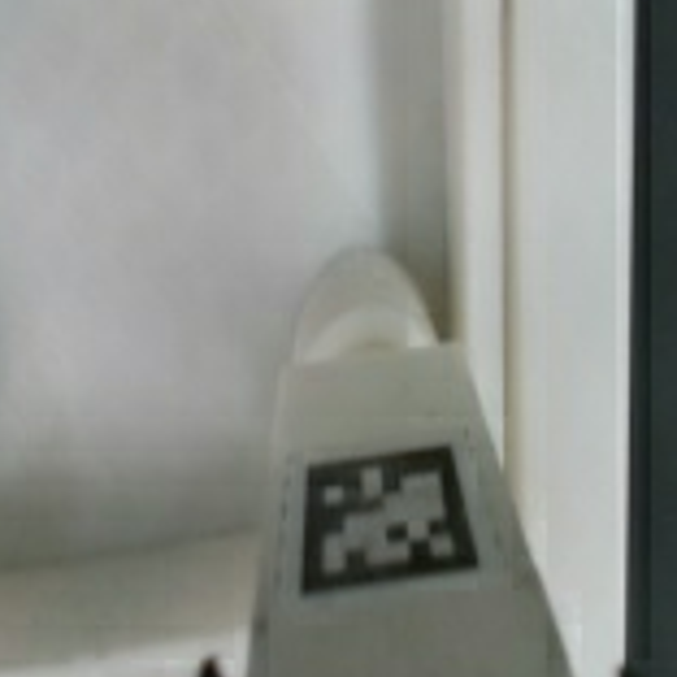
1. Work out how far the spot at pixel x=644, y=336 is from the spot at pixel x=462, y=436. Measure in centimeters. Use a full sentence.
As the crow flies, the spot at pixel x=644, y=336 to the spot at pixel x=462, y=436 is 8.0 cm.
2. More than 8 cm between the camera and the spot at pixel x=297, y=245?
yes
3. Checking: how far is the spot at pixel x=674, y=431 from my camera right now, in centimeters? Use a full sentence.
Looking through the camera, the spot at pixel x=674, y=431 is about 16.0 cm away.
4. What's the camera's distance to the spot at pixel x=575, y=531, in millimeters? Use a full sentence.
Measured from the camera, the spot at pixel x=575, y=531 is 134 mm away.
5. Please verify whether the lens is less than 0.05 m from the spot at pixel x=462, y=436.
no
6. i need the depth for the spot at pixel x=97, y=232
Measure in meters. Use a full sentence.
The camera is separated from the spot at pixel x=97, y=232 by 0.150 m.
